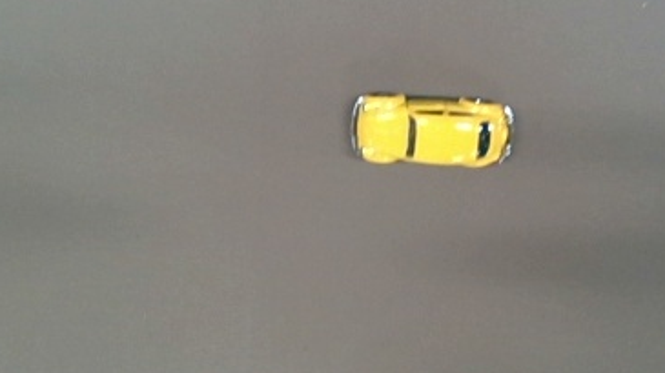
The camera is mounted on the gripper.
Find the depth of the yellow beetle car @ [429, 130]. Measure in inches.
18.7

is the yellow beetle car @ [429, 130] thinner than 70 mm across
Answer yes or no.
Yes

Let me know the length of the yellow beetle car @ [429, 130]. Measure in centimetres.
11.1

